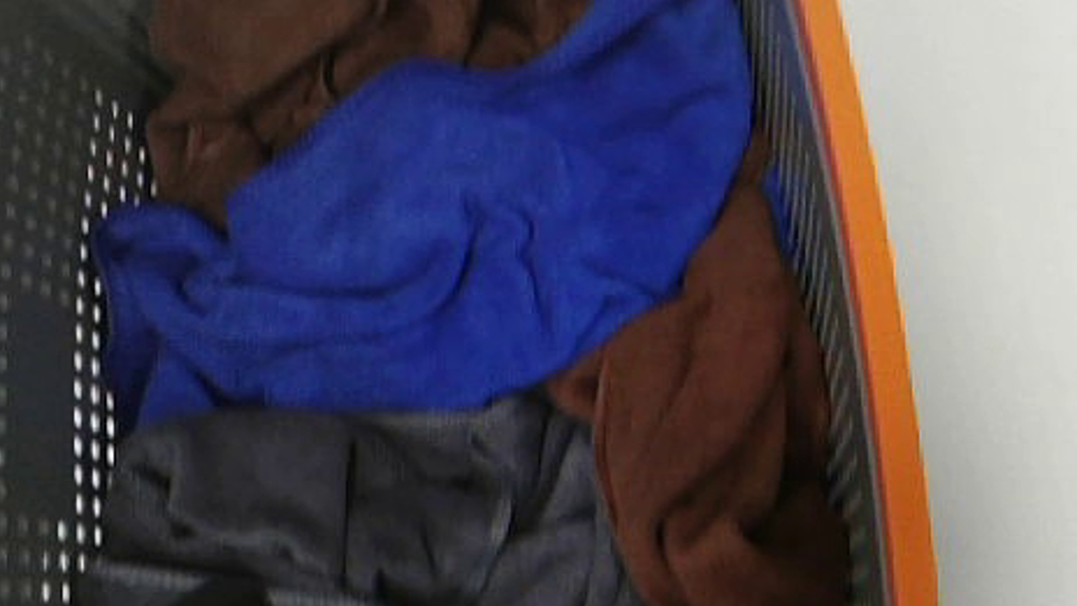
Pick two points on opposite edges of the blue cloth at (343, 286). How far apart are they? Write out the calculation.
Physical span ≈ 25.9 cm
Edge pixels: (119, 416), (745, 57)
Span in pixels = √((745 − 119)² + (416 − 57)²) = 722 px
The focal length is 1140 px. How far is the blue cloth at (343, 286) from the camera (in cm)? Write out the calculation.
Depth = focal length × physical span / span in pixels = 1140 × 25.9 / 722 = 40.9 cm
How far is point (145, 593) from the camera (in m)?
0.369
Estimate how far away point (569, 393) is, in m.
0.418
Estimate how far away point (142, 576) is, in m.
0.371
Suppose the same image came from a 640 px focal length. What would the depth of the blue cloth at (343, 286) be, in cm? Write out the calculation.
Depth = focal length × physical span / span in pixels = 640 × 25.9 / 722 = 23.0 cm
